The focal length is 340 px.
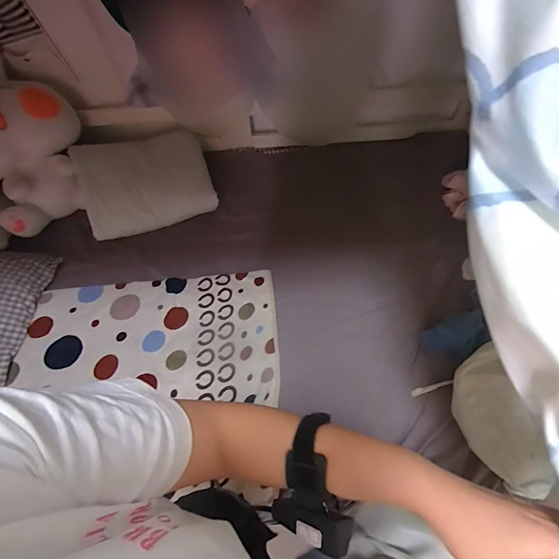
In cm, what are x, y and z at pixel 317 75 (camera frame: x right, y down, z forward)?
(15.0, -80.2, 132.1)

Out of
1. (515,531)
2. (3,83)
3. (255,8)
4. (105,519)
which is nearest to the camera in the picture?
(105,519)

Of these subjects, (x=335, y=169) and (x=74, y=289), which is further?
(x=335, y=169)

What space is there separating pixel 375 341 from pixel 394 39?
1.062 metres

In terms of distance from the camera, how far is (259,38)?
3.858 ft

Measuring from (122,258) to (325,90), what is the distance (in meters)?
1.057

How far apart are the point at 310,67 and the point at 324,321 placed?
96.9cm

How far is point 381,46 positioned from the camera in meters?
1.224

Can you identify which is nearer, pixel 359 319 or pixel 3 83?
pixel 359 319

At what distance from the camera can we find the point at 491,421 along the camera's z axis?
0.765 metres

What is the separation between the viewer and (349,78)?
1329 mm

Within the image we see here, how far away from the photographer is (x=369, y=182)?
1325 millimetres

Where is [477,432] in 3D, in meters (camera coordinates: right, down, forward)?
(0.463, 0.357, 0.784)

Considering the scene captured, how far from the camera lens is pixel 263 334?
104.3 cm

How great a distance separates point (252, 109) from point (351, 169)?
48.6 centimetres

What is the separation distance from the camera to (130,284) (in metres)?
1.206

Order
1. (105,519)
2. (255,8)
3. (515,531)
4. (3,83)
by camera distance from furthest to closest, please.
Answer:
(3,83)
(255,8)
(515,531)
(105,519)

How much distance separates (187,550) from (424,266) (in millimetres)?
1042

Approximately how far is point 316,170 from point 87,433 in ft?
4.507

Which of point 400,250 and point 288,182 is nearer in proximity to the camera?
point 400,250

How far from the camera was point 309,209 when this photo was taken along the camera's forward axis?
4.441 feet

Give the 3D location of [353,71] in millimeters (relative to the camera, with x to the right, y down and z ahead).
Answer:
(289, -809, 1306)

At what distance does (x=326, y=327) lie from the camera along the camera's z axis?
108.1cm
